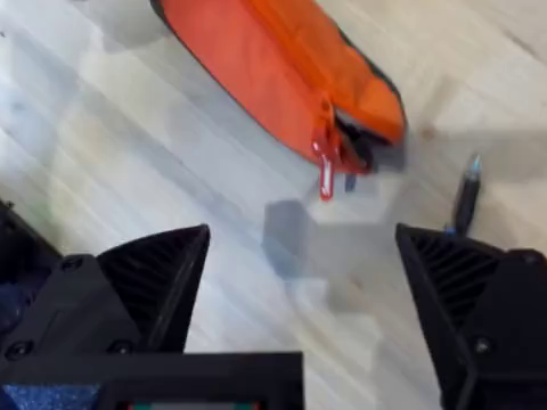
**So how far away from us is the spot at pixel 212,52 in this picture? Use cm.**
About 28.9cm from the camera.

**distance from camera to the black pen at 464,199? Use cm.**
Depth: 29.8cm.

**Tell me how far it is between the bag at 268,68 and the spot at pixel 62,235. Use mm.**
It comes to 276mm.

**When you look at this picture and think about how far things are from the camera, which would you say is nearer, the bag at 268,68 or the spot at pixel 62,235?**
The bag at 268,68 is closest.

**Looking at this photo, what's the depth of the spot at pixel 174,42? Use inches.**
Its depth is about 13.9in.

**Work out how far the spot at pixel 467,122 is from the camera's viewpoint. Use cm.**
About 29.8cm from the camera.

